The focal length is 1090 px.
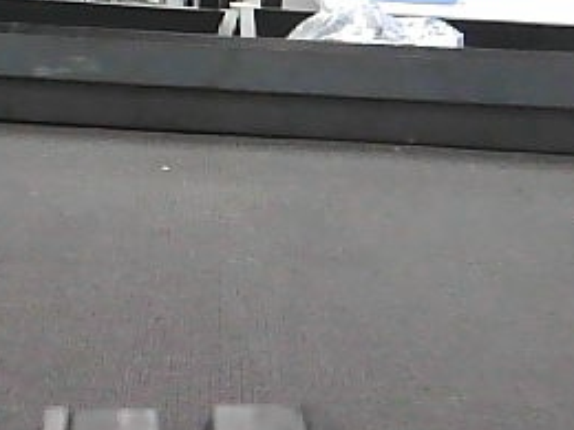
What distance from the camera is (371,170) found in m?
0.852

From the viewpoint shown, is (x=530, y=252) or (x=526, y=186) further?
(x=526, y=186)

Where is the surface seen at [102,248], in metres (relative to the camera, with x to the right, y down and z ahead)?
(-0.111, 0.020, 0.655)

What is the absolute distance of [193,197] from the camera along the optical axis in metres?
0.759

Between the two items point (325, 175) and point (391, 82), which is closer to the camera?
point (325, 175)

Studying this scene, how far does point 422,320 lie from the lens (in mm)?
590

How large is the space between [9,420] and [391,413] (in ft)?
0.545

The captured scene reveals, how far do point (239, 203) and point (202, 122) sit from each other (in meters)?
0.188

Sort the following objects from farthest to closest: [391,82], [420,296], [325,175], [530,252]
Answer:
[391,82] > [325,175] > [530,252] > [420,296]

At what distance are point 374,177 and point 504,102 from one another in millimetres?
153

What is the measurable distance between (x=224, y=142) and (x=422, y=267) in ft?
0.930

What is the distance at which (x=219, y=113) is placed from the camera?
3.014 feet

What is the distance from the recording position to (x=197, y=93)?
913 mm

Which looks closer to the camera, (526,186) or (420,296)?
(420,296)

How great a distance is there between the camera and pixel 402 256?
677mm

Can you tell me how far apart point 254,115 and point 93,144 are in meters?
0.142

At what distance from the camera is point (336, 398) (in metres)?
0.499

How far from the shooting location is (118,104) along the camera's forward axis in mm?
914

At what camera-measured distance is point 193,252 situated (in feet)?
2.161

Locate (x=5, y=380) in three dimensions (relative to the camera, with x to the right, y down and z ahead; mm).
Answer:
(-127, 75, 487)

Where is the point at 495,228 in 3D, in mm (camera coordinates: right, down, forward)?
(138, 9, 746)

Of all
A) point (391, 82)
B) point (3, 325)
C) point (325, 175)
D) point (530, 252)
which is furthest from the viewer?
point (391, 82)

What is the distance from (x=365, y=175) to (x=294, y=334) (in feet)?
0.981
